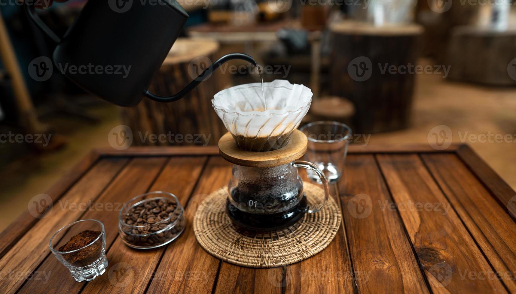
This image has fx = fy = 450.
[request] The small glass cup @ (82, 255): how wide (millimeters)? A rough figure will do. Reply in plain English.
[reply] About 70 mm, judging by the image.
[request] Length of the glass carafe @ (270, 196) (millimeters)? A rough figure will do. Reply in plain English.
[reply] I'd say 130 mm.
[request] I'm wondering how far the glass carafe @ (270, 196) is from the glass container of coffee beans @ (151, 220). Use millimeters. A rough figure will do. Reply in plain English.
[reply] Roughly 159 mm.
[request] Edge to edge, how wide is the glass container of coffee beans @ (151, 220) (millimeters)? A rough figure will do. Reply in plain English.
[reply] Something like 89 mm.
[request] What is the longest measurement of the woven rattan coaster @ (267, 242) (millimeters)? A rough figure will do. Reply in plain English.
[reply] It's 181 mm long.
